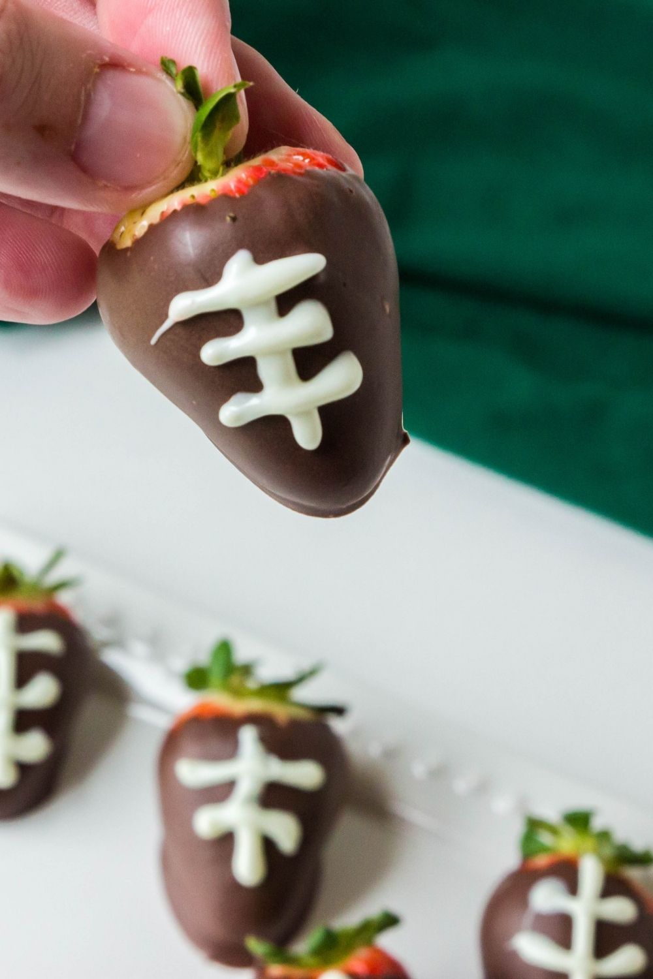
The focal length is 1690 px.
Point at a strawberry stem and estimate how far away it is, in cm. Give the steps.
Position in the image: (249, 681)
Opposite edges: (192, 667), (343, 708)
Span in the image = sqrt((343 - 192)^2 + (708 - 667)^2) = 156 px
True span: about 2.9 cm
Depth = focal length * true span / span in the image = 1690 * 2.9 / 156 = 31.4 cm
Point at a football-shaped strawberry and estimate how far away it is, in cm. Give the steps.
Position in the image: (266, 312)
Opposite edges: (168, 62), (352, 508)
Span in the image = sqrt((352 - 168)^2 + (508 - 62)^2) = 482 px
True span: about 5.8 cm
Depth = focal length * true span / span in the image = 1690 * 5.8 / 482 = 20.3 cm
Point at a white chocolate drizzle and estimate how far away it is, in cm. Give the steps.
Position in the image: (272, 342)
Opposite edges: (225, 264), (321, 438)
Span in the image = sqrt((321 - 225)^2 + (438 - 264)^2) = 199 px
True span: about 2.4 cm
Depth = focal length * true span / span in the image = 1690 * 2.4 / 199 = 20.4 cm
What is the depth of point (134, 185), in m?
0.21
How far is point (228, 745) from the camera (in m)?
0.31
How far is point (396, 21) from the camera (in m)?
0.37
